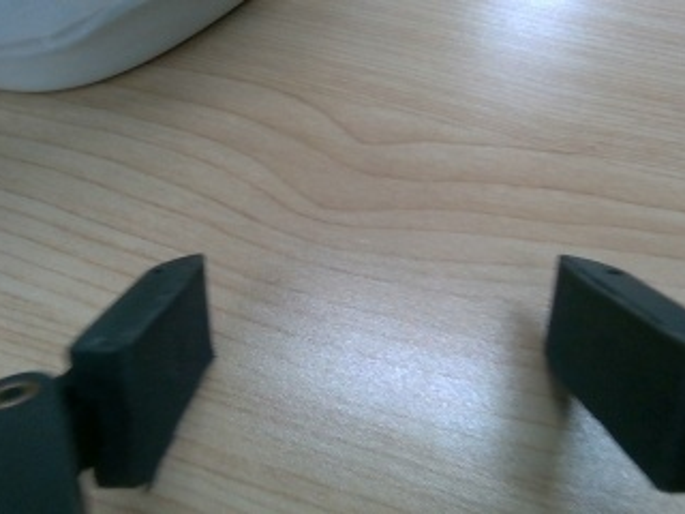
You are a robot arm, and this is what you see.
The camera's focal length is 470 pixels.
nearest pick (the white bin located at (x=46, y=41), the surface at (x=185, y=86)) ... the white bin located at (x=46, y=41)
